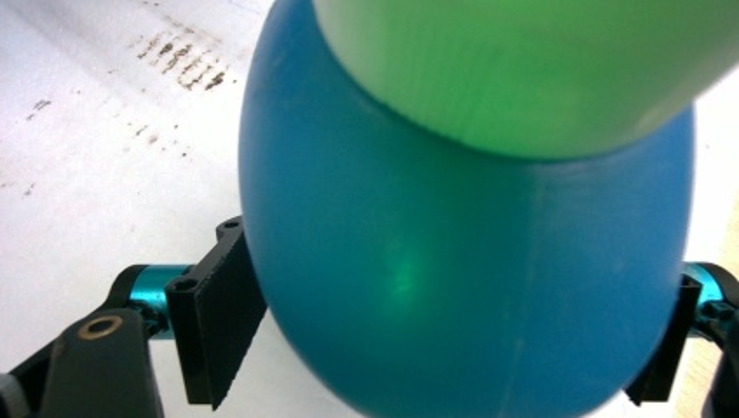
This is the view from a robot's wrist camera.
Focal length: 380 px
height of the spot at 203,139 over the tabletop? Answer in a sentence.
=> The spot at 203,139 is 0.0 cm above the tabletop.
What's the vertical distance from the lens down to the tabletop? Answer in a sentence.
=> The camera is 19.8 cm above the tabletop.
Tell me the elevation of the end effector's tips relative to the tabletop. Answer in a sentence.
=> The fingertips are 9.3 cm off the tabletop.
